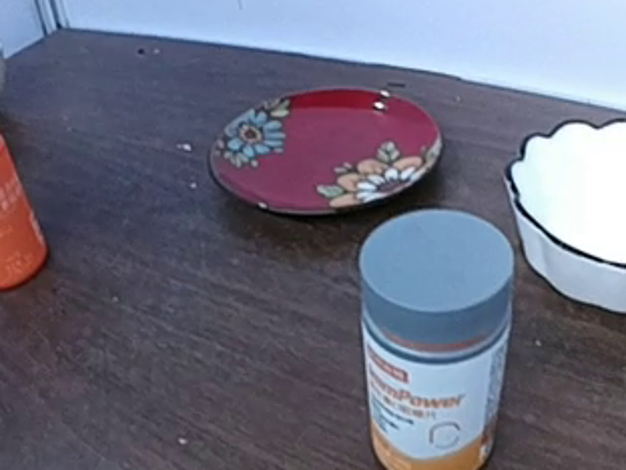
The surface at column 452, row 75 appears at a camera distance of 22.0 inches.
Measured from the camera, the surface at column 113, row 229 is 17.2 inches away.
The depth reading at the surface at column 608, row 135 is 15.3 inches.
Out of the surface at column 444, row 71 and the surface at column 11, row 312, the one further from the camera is the surface at column 444, row 71.
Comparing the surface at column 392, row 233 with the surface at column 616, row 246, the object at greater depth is the surface at column 616, row 246.
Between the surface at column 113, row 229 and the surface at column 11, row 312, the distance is 3.5 inches.
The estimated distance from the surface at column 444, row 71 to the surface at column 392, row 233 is 15.7 inches.
